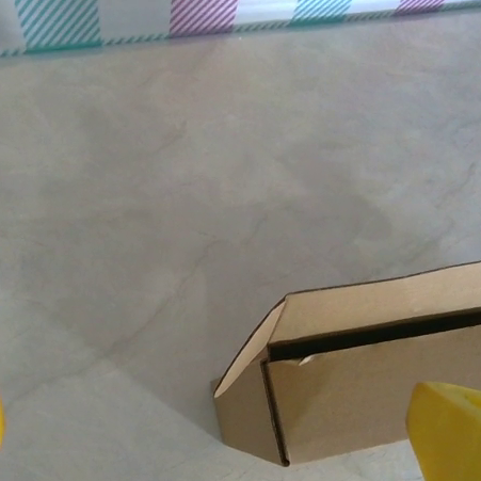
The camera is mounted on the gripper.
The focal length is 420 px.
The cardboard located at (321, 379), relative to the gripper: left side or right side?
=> right
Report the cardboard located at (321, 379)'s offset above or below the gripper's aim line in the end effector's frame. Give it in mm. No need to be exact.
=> 80 millimeters down
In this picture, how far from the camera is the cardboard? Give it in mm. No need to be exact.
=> 211 millimeters
